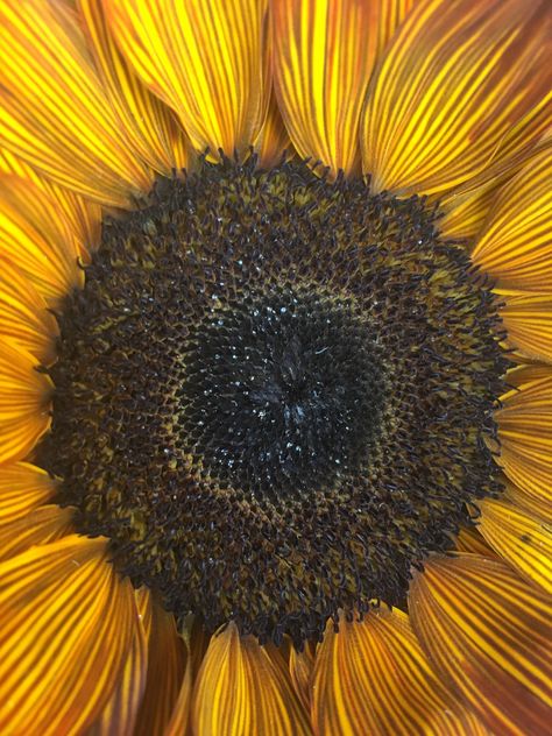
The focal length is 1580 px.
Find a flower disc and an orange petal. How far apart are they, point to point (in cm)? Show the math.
Flower disc: at (275, 395), depth ≈ 26.5 cm
Orange petal: at (381, 683), depth ≈ 29.3 cm
Offset across the image ≈ 5.7 cm
Depth offset = 29.3 − 26.5 = 2.8 cm
Distance = √(offset across the image² + depth offset²) = √(5.7² + 2.8²) = 6.4 cm
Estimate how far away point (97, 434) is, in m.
0.271
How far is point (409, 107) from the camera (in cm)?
28.8
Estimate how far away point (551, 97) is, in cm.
28.5
